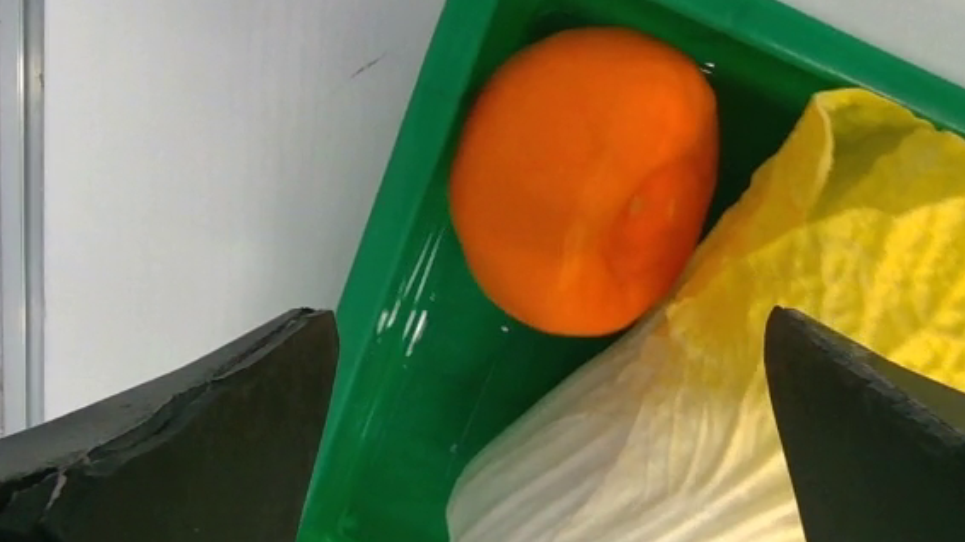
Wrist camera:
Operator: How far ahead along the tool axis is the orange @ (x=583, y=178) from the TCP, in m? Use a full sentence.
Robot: The fingertips would draw even with the orange @ (x=583, y=178) after a forward move of 0.05 meters.
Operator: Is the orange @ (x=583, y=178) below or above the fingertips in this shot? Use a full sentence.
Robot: The orange @ (x=583, y=178) appears above the fingertips in the shot.
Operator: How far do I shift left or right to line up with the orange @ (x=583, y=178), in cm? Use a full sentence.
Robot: Compared with the fingertips, the orange @ (x=583, y=178) sits off to the side by 1 centimeter right.
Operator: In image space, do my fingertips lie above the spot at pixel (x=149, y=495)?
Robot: Yes.
